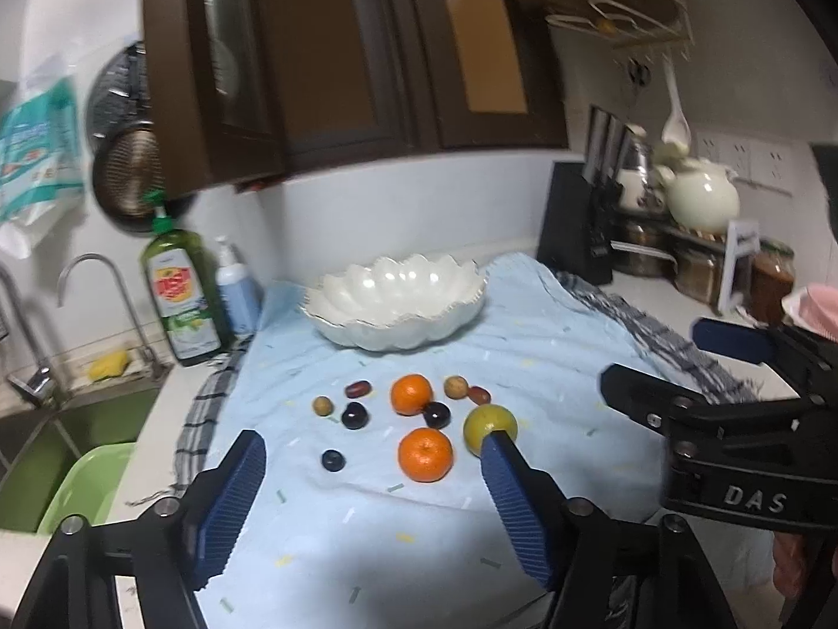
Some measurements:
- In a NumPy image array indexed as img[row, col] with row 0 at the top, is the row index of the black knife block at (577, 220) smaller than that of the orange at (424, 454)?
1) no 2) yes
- 2) yes
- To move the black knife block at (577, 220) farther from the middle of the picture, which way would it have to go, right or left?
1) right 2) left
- 1) right
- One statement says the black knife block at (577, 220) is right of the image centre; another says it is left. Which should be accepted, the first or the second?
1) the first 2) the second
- 1) the first
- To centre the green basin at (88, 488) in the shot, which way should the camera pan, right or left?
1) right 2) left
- 2) left
